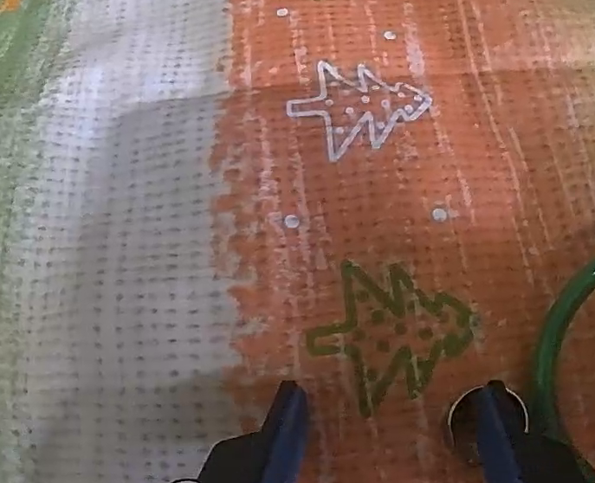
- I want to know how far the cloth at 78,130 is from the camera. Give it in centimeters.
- 15.7 centimeters
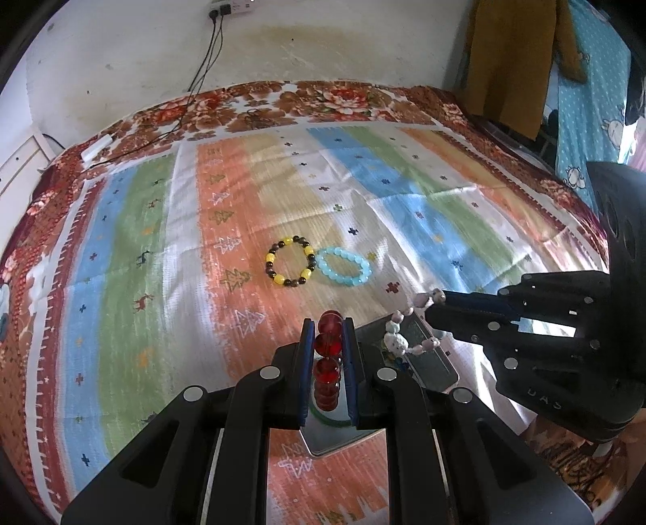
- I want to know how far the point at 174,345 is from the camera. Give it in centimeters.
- 23.9 centimeters
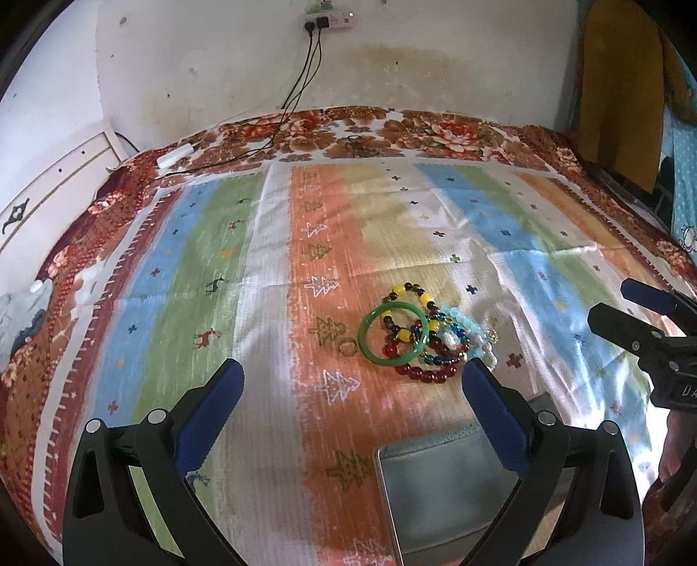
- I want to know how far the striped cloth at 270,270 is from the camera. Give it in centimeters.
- 35.4 centimeters
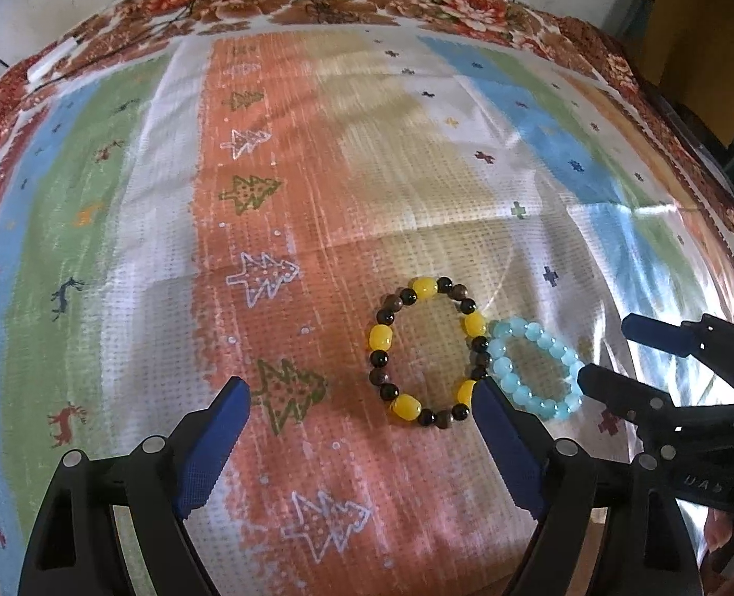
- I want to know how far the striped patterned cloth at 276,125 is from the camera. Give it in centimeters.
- 23.6 centimeters
